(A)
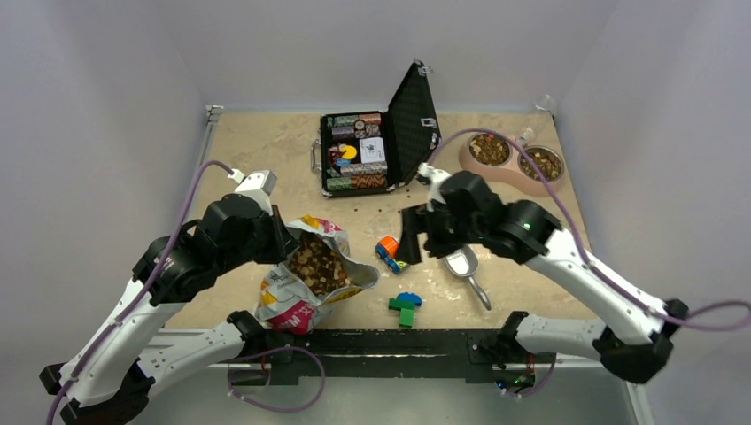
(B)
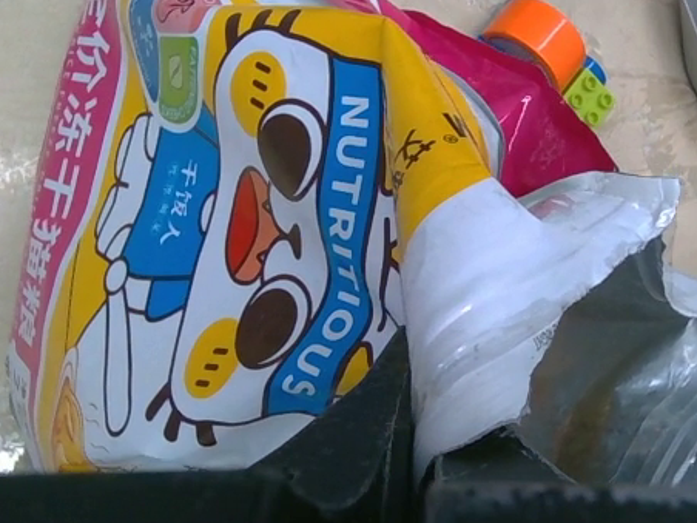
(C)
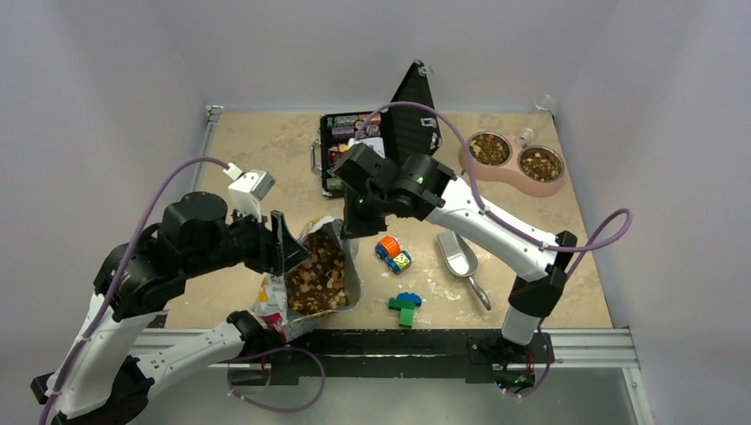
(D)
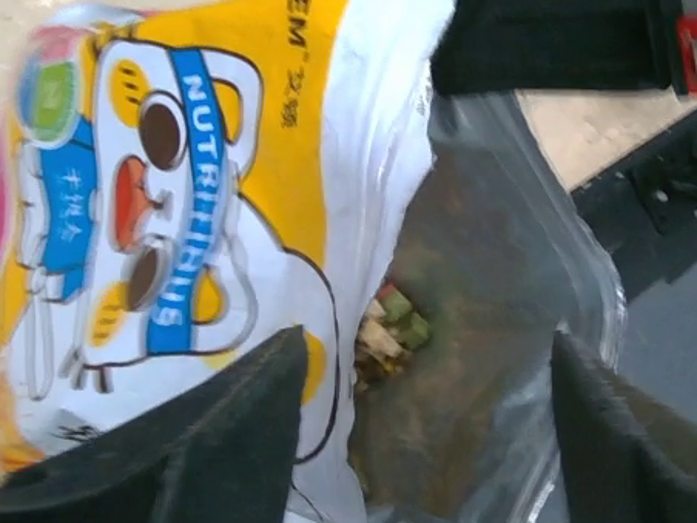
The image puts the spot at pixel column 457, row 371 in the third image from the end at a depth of 4 inches.
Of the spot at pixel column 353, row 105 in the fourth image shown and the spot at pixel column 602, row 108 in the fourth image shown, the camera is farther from the spot at pixel column 602, row 108 in the fourth image shown.
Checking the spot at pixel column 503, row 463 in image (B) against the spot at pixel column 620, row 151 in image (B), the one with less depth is the spot at pixel column 503, row 463 in image (B).
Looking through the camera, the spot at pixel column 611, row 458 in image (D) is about 3 inches away.
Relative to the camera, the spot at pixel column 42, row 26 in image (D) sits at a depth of 17 inches.
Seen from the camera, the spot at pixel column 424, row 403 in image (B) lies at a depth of 4 inches.
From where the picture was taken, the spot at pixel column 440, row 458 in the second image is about 3 inches away.
